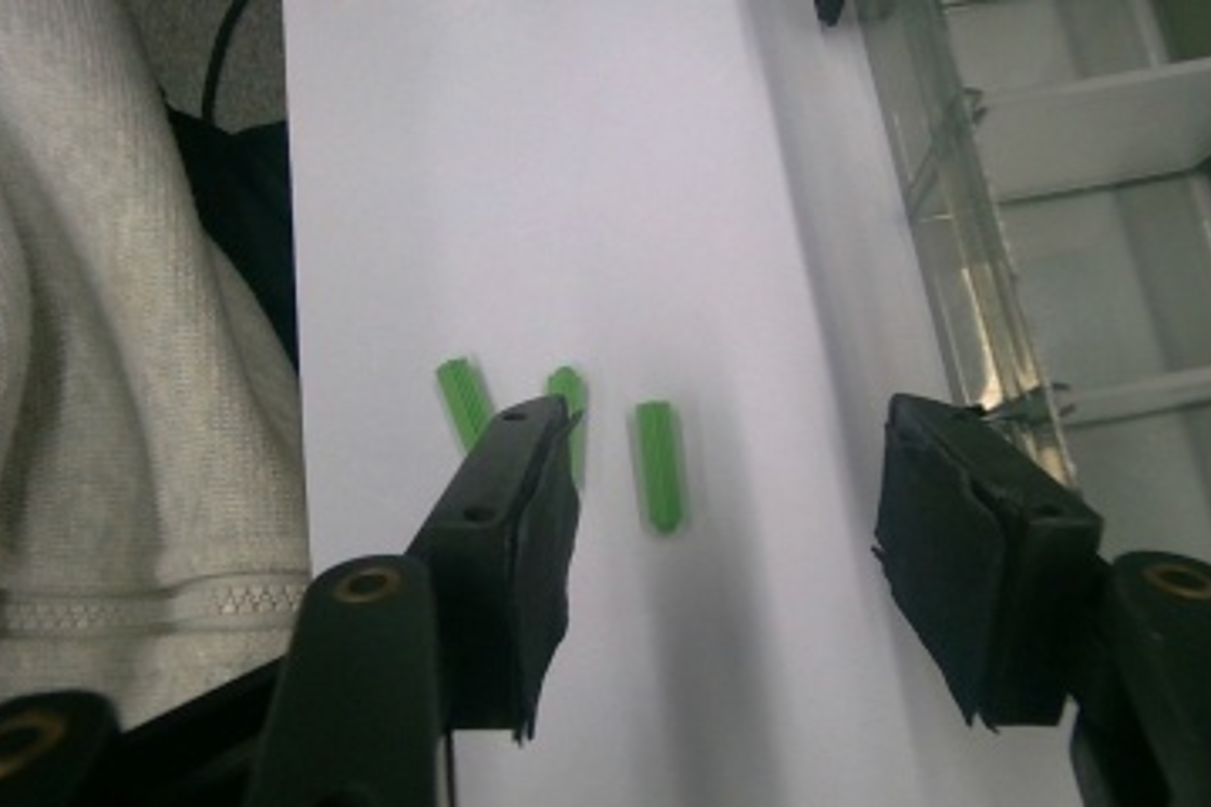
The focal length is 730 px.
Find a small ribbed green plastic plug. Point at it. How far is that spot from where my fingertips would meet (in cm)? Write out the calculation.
Where the fingertips would meet: pixel (722, 445), depth ≈ 11.2 cm
Small ribbed green plastic plug: pixel (664, 492), depth ≈ 14.4 cm
Forward = object depth − fingertip depth = 14.4 − 11.2 = 3.2 cm
Right of the fingertips ≈ -0.9 cm
Down from the fingertips ≈ 1.1 cm
Straight-line distance = √(forward² + right² + down²) = √(3.2² + (-0.9)² + 1.1²) = 3.5 cm
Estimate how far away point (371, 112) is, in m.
0.17
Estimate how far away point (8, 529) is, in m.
0.17
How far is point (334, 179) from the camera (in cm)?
16.3
